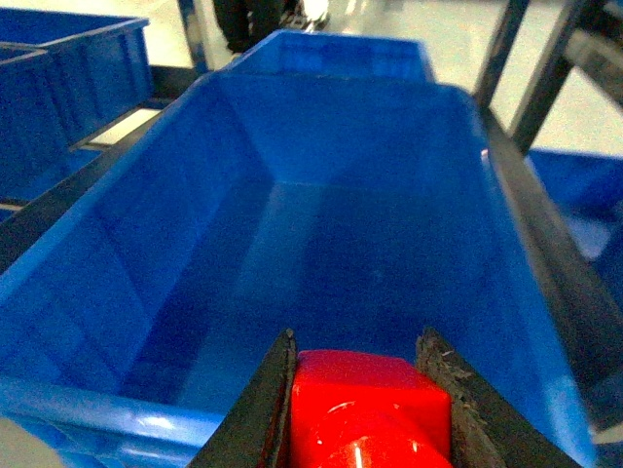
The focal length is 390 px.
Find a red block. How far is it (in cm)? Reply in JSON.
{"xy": [366, 411], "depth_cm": 7.2}
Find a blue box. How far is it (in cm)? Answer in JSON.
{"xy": [343, 216], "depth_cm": 54.8}
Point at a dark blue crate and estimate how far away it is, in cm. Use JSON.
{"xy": [290, 51], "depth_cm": 88.2}
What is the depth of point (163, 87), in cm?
99.5
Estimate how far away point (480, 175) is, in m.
0.343
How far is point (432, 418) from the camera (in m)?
0.074
